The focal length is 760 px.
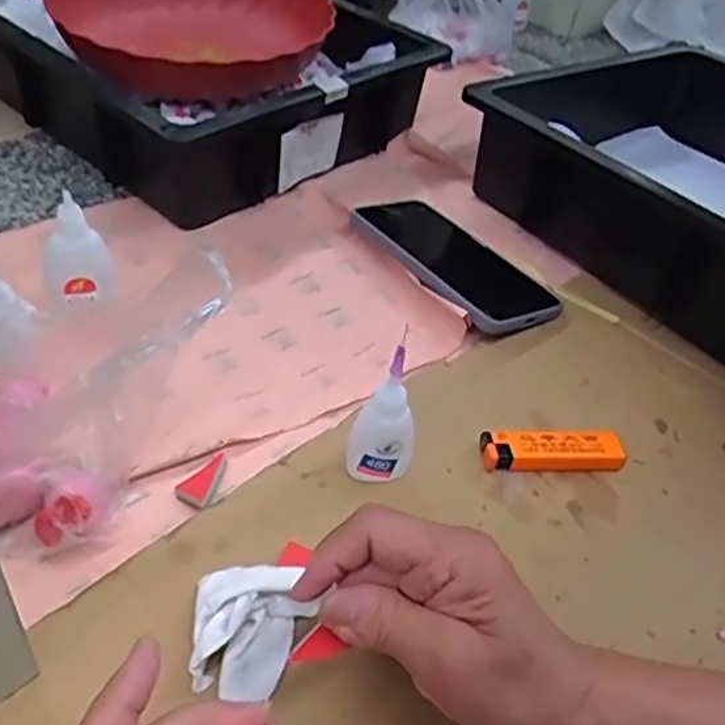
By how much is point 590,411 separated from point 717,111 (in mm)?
501

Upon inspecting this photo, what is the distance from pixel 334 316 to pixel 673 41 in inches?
29.69

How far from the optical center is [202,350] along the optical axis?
48.1 centimetres

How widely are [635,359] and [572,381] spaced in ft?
0.194

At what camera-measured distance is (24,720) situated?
30.3cm

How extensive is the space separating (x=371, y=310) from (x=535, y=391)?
128 millimetres

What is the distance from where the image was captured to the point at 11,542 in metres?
0.366

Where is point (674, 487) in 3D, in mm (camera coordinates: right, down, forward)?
(178, 71, 441)

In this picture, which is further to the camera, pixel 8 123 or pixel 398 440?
pixel 8 123

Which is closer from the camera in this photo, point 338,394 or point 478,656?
point 478,656

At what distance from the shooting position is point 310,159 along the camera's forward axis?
0.632 meters

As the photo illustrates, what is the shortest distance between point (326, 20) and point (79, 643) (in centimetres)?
56.4

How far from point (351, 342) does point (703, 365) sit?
0.243 meters

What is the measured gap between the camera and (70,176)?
2.044 feet

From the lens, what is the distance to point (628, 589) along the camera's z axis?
385 millimetres

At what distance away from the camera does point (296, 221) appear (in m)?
0.607

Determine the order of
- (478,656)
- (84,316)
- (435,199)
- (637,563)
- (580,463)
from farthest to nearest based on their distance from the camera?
(435,199)
(84,316)
(580,463)
(637,563)
(478,656)

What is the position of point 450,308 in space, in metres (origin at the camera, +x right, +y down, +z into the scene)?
(0.060, -0.037, 0.518)

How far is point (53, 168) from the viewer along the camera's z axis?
24.82 inches

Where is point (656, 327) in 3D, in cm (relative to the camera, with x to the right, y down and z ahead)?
(21.2, -2.5, 55.2)

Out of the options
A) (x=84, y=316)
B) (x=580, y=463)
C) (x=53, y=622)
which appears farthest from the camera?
(x=84, y=316)

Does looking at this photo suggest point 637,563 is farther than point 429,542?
Yes

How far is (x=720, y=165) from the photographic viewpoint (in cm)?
75.6
